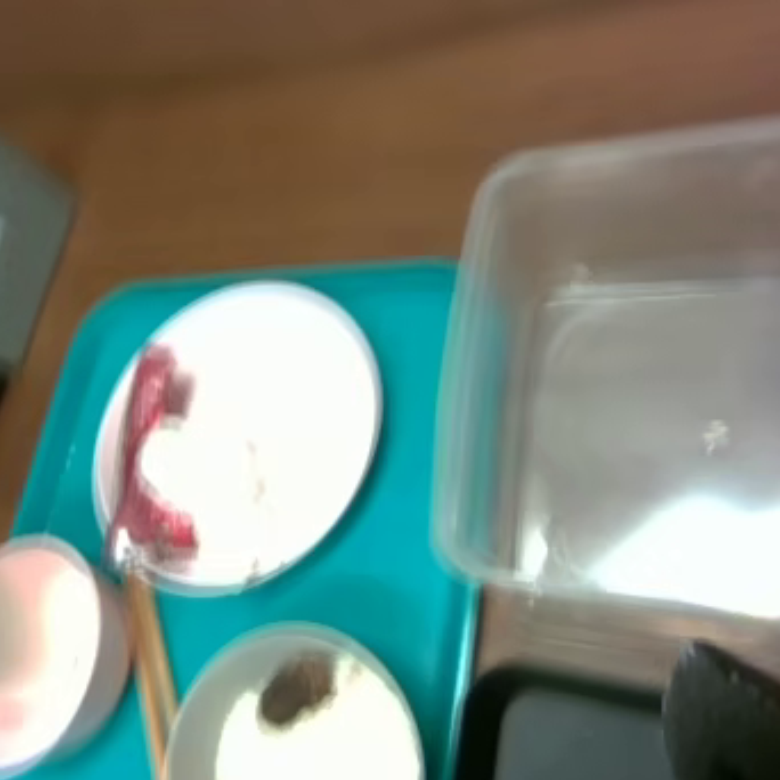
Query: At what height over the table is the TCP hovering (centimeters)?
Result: 27.4 cm.
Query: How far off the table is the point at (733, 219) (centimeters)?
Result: 4.9 cm.
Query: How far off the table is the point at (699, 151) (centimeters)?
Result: 10.2 cm.
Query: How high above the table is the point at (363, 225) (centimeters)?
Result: 0.0 cm.
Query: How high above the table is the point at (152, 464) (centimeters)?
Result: 2.9 cm.
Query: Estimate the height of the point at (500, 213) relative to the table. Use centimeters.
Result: 10.3 cm.
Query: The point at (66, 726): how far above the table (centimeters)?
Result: 4.7 cm.
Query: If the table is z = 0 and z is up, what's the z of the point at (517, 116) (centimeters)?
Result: 0.0 cm.
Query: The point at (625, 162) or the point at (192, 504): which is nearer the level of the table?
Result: The point at (192, 504).
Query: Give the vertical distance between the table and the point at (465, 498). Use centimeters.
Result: 9.7 cm.
